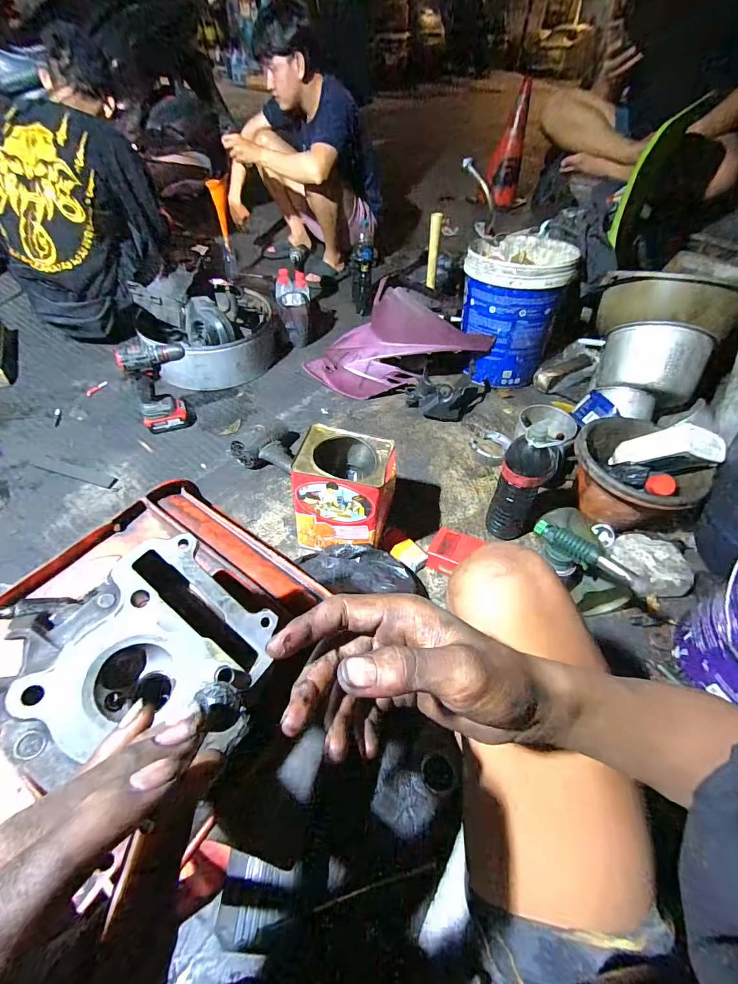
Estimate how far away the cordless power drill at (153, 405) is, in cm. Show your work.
Edge pixels: (152, 342), (152, 433)
Real size ≈ 24.8 cm
Size in the image = 433 − 342 = 91 px
Focal length ≈ 390 px
Depth = focal length × real size ÷ size in the image = 390 × 24.8 ÷ 91 = 106.3 cm
